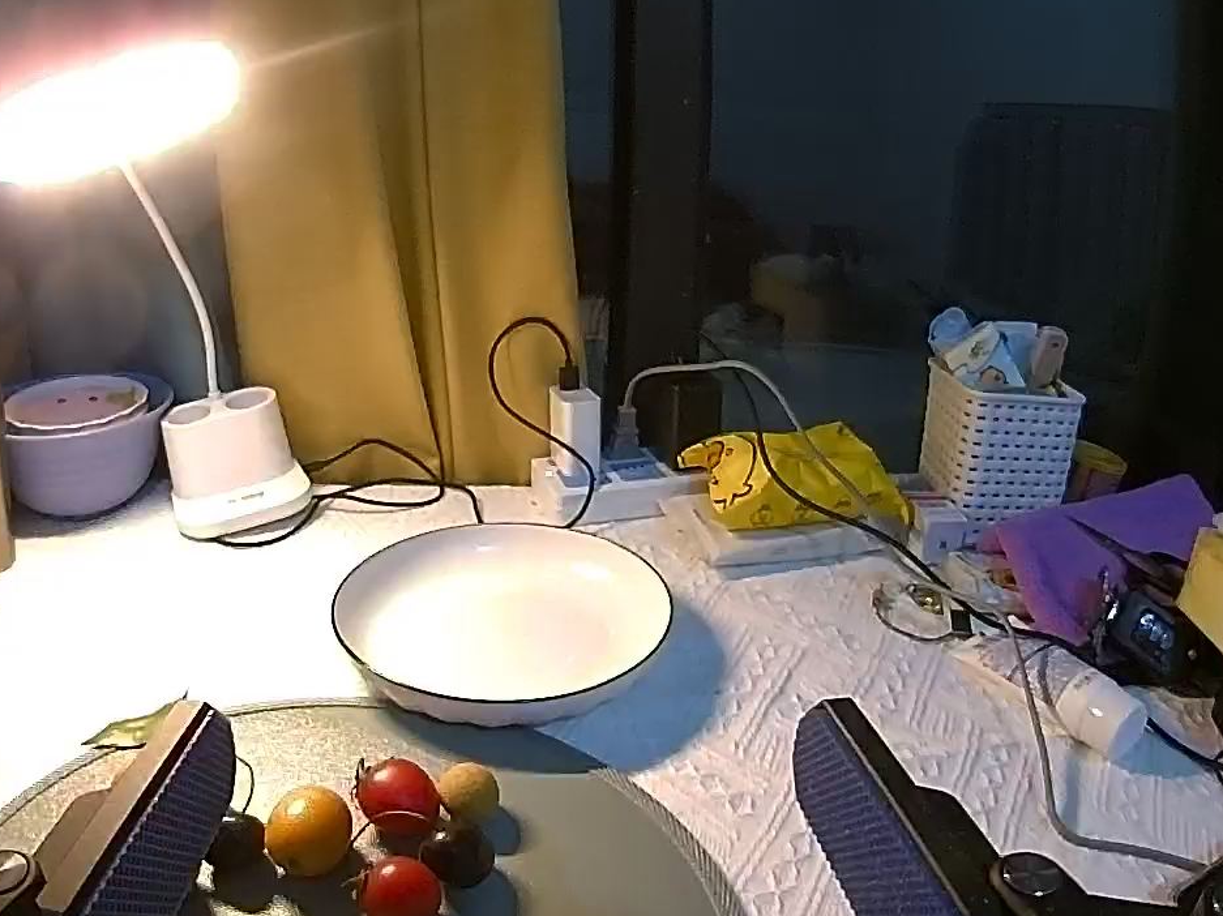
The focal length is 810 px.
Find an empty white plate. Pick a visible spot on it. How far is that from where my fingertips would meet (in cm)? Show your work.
Where the fingertips would meet: at (520, 706), depth ≈ 12.9 cm
Empty white plate: at (505, 619), depth ≈ 44.7 cm
Ahead = object depth − fingertip depth = 44.7 − 12.9 = 31.8 cm
Right of the fingertips ≈ -0.6 cm
Down from the fingertips ≈ 3.9 cm
Total distance = √(ahead² + right² + down²) = √(31.8² + (-0.6)² + 3.9²) = 32.0 cm
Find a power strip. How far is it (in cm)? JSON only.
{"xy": [621, 478], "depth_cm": 58.0}
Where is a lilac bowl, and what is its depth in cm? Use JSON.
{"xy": [81, 449], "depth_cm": 50.8}
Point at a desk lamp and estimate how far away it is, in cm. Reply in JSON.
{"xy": [107, 110], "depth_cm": 37.3}
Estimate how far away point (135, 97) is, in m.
0.37
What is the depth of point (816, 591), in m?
0.47
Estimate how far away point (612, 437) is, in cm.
61.3
